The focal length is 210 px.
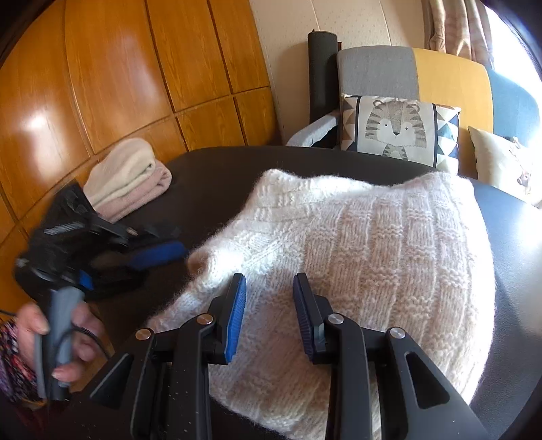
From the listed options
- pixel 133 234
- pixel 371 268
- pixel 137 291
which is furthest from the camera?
pixel 137 291

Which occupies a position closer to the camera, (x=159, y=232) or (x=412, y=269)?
(x=412, y=269)

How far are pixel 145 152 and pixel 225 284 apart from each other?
1.711ft

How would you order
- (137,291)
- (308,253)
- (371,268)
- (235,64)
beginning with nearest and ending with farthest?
(371,268)
(308,253)
(137,291)
(235,64)

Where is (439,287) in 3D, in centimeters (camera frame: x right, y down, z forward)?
(9.2, 3.3, 7.9)

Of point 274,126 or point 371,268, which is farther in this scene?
point 274,126

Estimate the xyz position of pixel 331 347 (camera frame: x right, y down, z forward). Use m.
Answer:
(0.024, 0.045, 0.065)

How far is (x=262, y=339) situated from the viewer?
9.8cm

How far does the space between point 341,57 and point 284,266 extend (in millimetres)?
1043

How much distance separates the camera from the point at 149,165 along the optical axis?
1.569ft

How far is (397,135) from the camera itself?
60.2 cm

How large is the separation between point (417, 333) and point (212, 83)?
1149mm

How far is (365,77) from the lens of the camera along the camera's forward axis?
663 mm

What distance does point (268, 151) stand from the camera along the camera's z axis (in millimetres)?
501

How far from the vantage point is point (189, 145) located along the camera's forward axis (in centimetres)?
86.8

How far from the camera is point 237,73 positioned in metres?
0.94

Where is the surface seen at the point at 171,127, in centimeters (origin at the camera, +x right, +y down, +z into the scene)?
(-41.6, -43.0, 76.4)

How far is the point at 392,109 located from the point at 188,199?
76.5cm

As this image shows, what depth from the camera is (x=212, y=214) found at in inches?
12.71

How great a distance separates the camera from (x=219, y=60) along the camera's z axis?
81.8 cm
